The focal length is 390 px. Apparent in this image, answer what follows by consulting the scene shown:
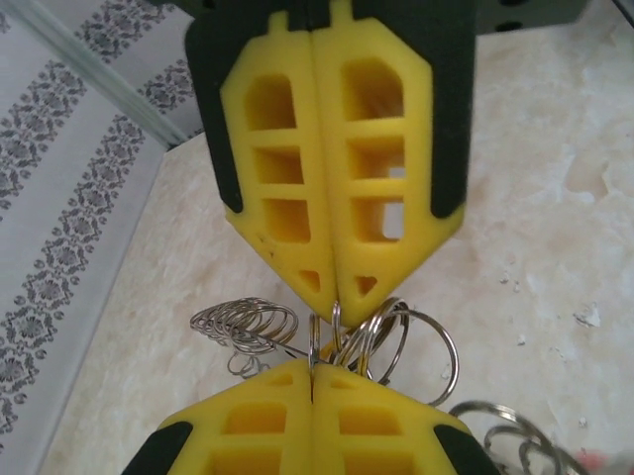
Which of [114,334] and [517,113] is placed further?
[114,334]

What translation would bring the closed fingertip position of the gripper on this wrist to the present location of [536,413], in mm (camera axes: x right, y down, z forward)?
(136, 70, 139)

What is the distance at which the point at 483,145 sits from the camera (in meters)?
0.357

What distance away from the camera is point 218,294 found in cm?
46.2

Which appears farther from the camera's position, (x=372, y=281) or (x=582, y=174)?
(x=582, y=174)

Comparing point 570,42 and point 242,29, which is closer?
point 242,29

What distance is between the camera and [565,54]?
1.179 feet

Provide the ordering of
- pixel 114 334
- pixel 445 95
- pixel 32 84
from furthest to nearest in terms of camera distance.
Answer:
1. pixel 32 84
2. pixel 114 334
3. pixel 445 95

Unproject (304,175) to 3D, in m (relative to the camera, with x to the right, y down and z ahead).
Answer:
(-0.001, -0.013, 0.076)

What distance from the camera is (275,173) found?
8.3cm

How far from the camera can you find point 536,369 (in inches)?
9.62

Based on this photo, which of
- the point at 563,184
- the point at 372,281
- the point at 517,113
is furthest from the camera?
the point at 517,113

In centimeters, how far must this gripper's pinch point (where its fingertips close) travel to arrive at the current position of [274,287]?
32.4

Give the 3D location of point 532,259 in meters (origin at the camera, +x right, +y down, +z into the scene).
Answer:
(0.161, 0.014, 0.281)

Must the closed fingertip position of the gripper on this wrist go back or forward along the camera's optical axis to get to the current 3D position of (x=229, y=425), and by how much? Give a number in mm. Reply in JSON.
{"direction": "back", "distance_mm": 25}

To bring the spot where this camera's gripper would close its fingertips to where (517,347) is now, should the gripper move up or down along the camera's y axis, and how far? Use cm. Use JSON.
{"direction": "down", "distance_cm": 3.7}

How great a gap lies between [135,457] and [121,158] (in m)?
0.793

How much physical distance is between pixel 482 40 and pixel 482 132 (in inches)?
5.61

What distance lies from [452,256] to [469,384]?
10.2 cm

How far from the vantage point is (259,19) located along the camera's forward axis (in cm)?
6.8

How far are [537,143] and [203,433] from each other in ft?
1.169

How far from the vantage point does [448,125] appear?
63mm

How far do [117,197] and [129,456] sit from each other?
0.469 meters

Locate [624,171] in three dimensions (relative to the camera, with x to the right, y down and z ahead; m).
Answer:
(0.225, -0.049, 0.276)

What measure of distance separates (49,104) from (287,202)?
753mm

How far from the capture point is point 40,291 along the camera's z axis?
0.569 meters

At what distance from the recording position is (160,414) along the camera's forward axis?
41.2 cm
